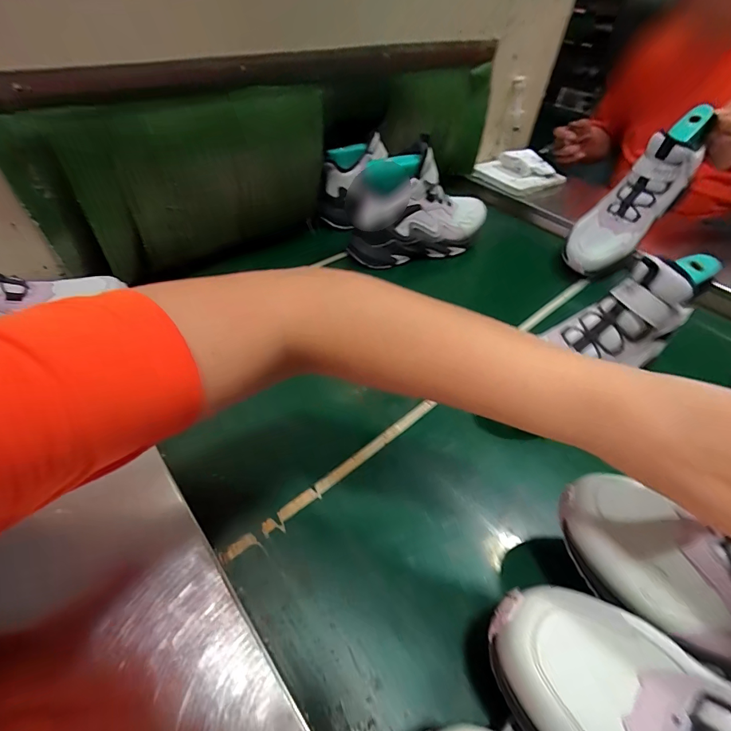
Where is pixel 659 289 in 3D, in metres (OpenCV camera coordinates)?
(0.293, -0.075, 0.396)

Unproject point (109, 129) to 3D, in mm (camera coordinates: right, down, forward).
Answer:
(-271, -249, 412)

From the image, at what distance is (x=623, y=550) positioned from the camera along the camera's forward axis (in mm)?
277

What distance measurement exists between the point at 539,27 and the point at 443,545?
96.0cm

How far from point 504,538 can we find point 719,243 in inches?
42.12

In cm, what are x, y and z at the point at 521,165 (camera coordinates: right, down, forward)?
(33.2, -42.5, 84.8)

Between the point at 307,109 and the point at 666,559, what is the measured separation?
642 mm

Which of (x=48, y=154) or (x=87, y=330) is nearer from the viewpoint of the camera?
(x=87, y=330)

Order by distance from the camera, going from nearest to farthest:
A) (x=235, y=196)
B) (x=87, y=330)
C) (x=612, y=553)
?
(x=87, y=330) → (x=612, y=553) → (x=235, y=196)

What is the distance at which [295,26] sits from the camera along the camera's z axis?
0.44 m

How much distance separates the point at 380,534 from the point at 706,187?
104.8 cm

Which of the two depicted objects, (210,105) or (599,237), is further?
(599,237)

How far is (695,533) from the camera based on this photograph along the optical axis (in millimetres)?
270

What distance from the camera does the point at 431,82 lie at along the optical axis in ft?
2.17

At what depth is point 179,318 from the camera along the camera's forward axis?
20.0 cm

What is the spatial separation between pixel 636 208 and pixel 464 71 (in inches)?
14.74

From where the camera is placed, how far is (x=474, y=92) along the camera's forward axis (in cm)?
74.5

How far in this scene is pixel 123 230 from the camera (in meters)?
0.50

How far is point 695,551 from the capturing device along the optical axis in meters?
0.26

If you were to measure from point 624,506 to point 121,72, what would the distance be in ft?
2.06

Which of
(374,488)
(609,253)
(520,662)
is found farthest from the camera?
(609,253)

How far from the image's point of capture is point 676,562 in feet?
0.87

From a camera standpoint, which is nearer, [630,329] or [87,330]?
[87,330]
